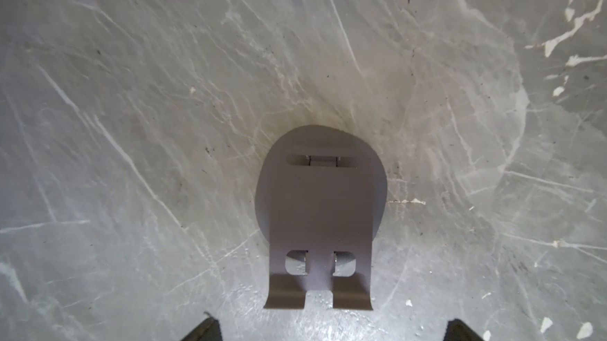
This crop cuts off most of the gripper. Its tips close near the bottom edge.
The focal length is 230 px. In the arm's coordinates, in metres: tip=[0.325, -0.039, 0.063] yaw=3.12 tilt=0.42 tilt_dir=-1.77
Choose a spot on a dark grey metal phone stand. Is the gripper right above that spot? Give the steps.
Dark grey metal phone stand: pixel (321, 193)
Spot straight below the gripper: (323, 292)
Error right in the picture ≈ -0.001 m
Error up in the picture ≈ 0.053 m
Picture right, in the arm's axes = (cos(yaw), sin(yaw)) = (cos(3.12), sin(3.12)) = (-1.000, 0.022)
Picture up, in the arm's axes = (-sin(yaw), cos(yaw)) = (-0.022, -1.000)
Move = error right * picture right + error up * picture up = -0.001 * (-1.000, 0.022) + 0.053 * (-0.022, -1.000) = (0.000, -0.053) m
Target = tip + move = (0.325, -0.039) + (0.000, -0.053) = (0.325, -0.092) m
Length of the move = sqrt(0.000^2 + (-0.053)^2) = 0.053 m
Lined up (within 0.02 m)? 0.053 >= 0.02, so no
